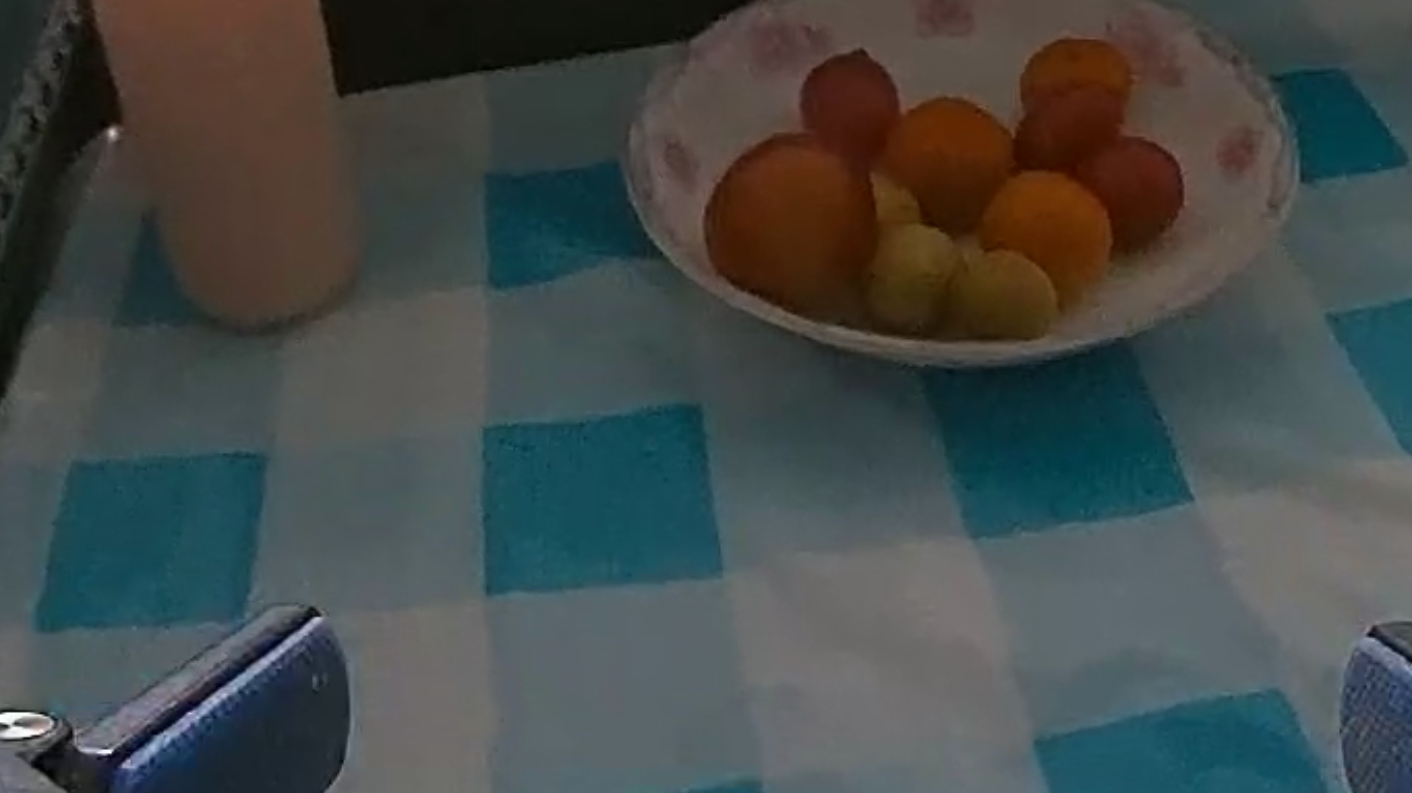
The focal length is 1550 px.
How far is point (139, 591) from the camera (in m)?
0.333
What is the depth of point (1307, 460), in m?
0.361
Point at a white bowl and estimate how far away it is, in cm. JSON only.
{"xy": [945, 23], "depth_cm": 48.5}
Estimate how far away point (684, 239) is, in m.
0.392
